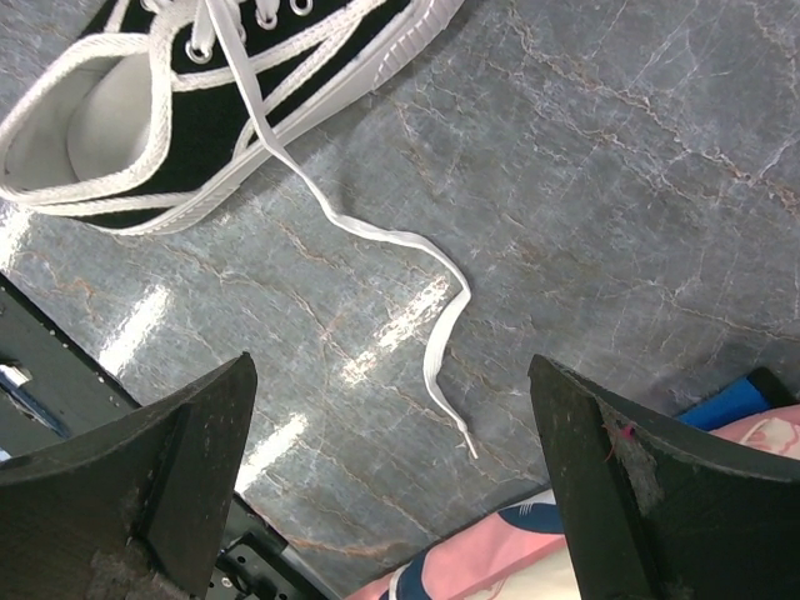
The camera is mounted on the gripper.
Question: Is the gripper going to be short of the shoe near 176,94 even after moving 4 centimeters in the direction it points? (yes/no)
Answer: Yes

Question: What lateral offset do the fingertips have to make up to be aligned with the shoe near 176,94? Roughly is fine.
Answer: 8 centimeters left

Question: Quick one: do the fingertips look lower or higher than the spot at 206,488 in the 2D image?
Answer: Higher

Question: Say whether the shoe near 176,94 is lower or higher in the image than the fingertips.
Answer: Higher

